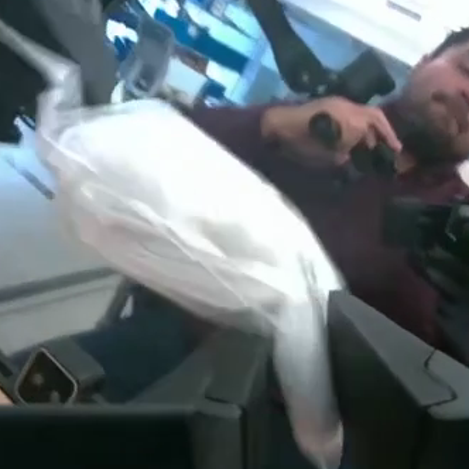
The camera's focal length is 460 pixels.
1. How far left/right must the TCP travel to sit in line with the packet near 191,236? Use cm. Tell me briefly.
Roughly 2.5 cm to the left.
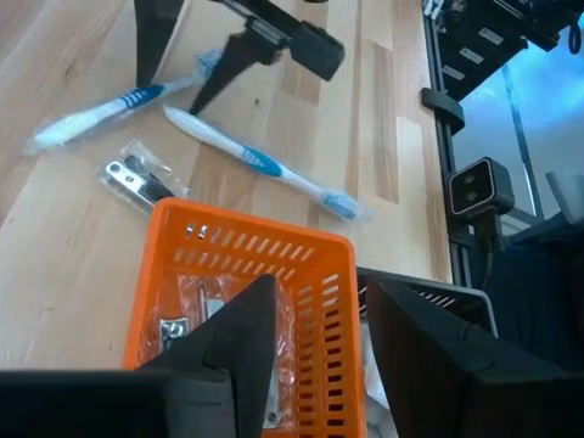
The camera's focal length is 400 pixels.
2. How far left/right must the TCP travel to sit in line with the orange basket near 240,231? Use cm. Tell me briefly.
Roughly 3.9 cm to the left.
